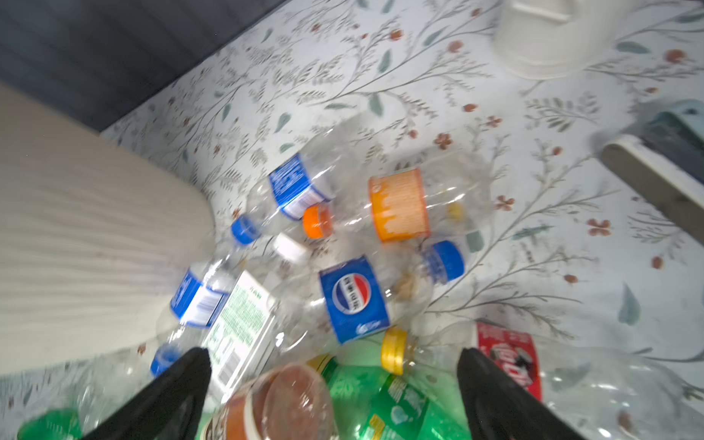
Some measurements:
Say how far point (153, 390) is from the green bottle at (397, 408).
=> 15.8 centimetres
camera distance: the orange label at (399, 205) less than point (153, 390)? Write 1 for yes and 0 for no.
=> 0
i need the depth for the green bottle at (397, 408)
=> 17.8 centimetres
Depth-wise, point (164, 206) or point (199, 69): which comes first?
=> point (164, 206)
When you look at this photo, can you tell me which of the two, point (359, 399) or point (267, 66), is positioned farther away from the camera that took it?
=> point (267, 66)
